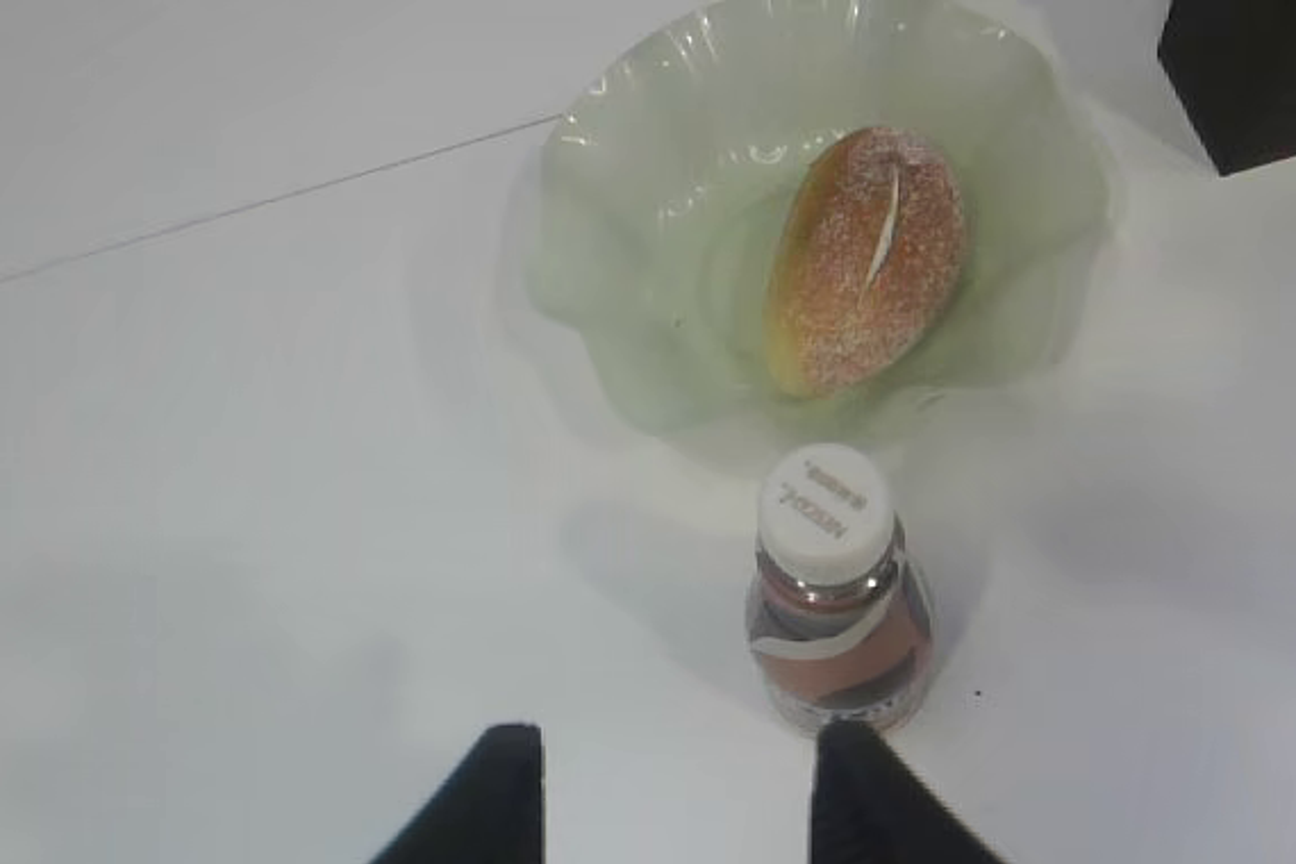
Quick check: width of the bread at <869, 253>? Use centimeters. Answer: Somewhere near 6.6 cm.
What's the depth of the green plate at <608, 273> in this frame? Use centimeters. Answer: I'd say 46.0 cm.
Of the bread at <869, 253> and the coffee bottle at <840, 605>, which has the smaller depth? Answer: Pretty sure it's the coffee bottle.
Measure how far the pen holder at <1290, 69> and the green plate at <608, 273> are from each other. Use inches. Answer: Estimated: 10.3 in.
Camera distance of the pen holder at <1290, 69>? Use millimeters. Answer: It's about 408 mm away.
